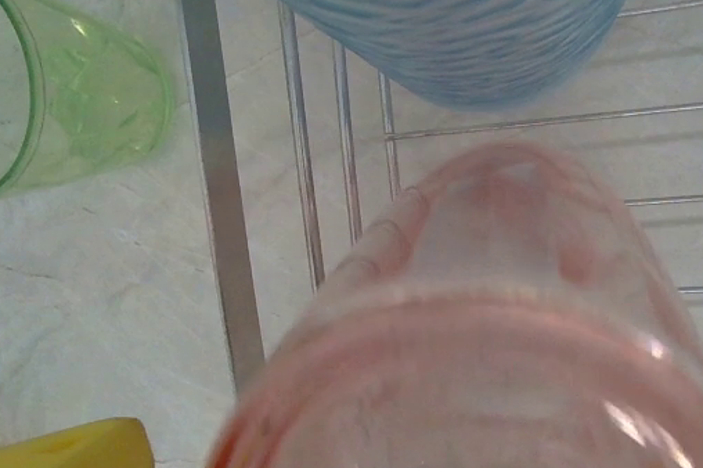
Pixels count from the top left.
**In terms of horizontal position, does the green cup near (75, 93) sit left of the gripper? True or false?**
true

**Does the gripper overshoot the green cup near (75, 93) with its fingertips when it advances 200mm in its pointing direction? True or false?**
true

